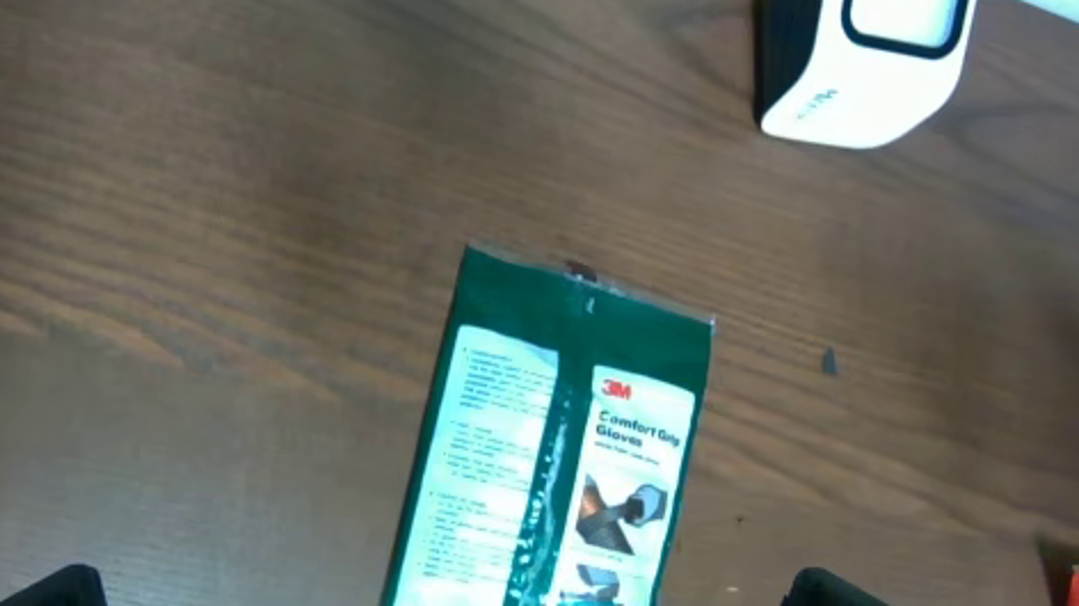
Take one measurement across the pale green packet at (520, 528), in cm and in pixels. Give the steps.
Real size ≈ 12.9 cm
Edge pixels: (408, 501), (662, 562)
Size in the image = √((662 − 408)² + (562 − 501)²) = 261 px
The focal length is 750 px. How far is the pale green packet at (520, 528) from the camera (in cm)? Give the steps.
Depth = focal length × real size / size in the image = 750 × 12.9 / 261 = 37.1 cm
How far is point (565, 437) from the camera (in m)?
0.365
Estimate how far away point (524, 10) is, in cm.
40.6
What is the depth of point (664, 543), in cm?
36.9
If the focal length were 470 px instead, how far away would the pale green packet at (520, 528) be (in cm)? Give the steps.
Depth = focal length × real size / size in the image = 470 × 12.9 / 261 = 23.2 cm
